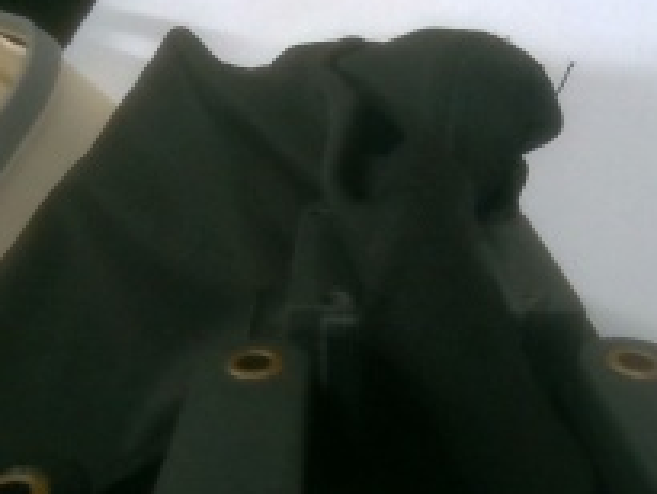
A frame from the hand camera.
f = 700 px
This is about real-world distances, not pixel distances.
**I'm wondering how far the spot at (62, 107) is from the spot at (408, 338).**
~263 mm.

**I'm wondering how far the spot at (443, 344) is from the spot at (389, 11).**
~269 mm.

**I'm wondering how far the spot at (623, 248) is from the spot at (655, 17).**
~91 mm.

